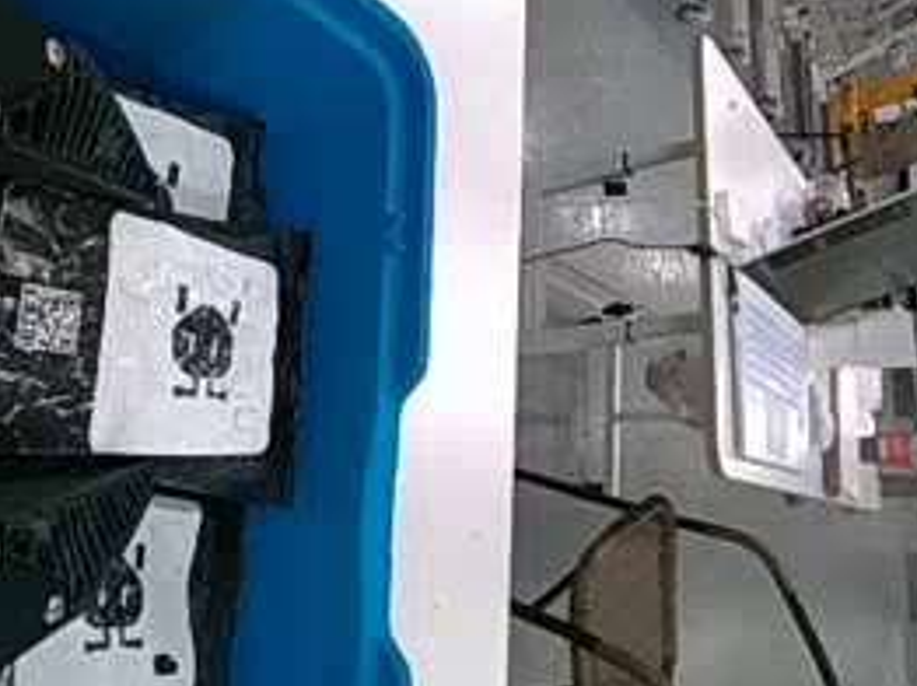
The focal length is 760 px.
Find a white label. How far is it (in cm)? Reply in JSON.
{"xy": [183, 397], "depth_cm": 20.3}
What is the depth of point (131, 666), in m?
0.210
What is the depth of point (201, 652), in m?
0.234
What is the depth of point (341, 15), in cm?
23.9
